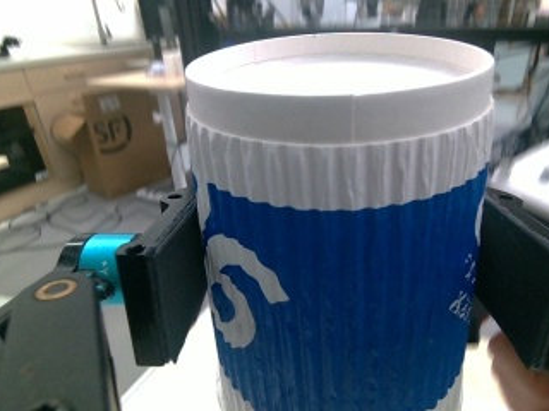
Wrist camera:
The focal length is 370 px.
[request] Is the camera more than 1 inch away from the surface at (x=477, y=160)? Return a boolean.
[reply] True
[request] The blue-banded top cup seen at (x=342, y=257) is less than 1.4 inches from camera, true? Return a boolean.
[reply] False
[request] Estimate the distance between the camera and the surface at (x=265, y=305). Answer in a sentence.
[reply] From the viewpoint of this photo, the surface at (x=265, y=305) is 2.9 inches away.
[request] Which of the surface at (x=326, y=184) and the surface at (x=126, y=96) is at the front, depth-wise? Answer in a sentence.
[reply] For the surface at (x=326, y=184) versus the surface at (x=126, y=96), closer to the camera is the surface at (x=326, y=184).
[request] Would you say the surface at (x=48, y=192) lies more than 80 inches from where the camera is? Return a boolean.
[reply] True
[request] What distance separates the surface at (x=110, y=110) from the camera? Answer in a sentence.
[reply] The camera sees the surface at (x=110, y=110) at a depth of 88.1 inches.
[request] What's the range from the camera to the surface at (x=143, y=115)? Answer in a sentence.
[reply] The range from the camera to the surface at (x=143, y=115) is 93.6 inches.
